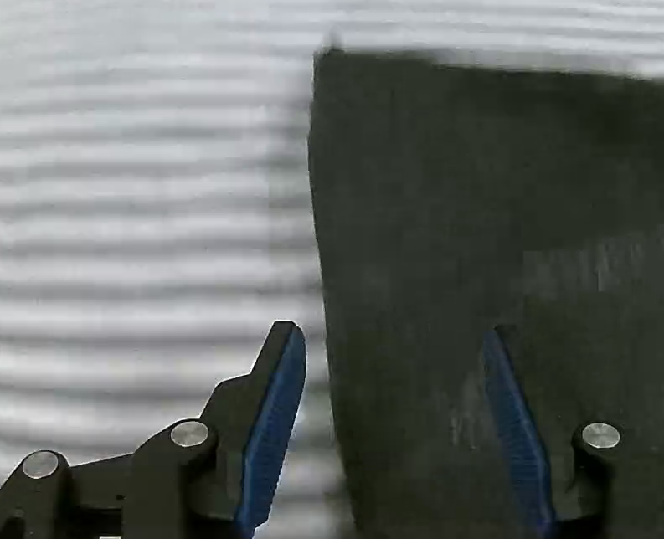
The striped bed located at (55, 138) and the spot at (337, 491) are eighteen centimetres apart.
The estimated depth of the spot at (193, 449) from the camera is eight centimetres.
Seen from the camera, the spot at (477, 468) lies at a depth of fourteen centimetres.
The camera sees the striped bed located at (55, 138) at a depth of twenty centimetres.
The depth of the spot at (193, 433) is eight centimetres.
